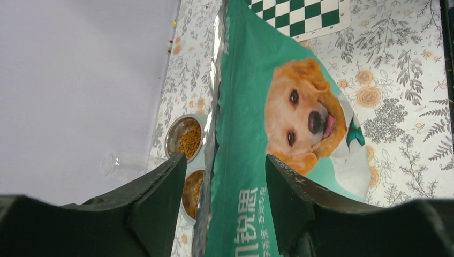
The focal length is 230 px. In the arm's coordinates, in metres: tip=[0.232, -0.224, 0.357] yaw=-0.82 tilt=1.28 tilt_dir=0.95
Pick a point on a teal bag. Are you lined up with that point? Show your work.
Teal bag: at (286, 123)
Going straight down, the gripper lands at: (224, 159)
Gap right in the picture ~ 0.022 m
Gap up in the picture ~ 0.043 m
Picture right, in the arm's axes = (cos(yaw), sin(yaw)) = (cos(-0.82), sin(-0.82)) = (0.682, -0.731)
Picture up, in the arm's axes = (-sin(yaw), cos(yaw)) = (0.731, 0.682)
Move = gap right * picture right + gap up * picture up = 0.022 * (0.682, -0.731) + 0.043 * (0.731, 0.682) = (0.046, 0.013) m
New position = tip + move = (0.232, -0.224) + (0.046, 0.013) = (0.278, -0.211) m
Length of the move = sqrt(0.046**2 + 0.013**2) = 0.048 m
Lined up (within 0.02 m)? 0.048 >= 0.02, so no
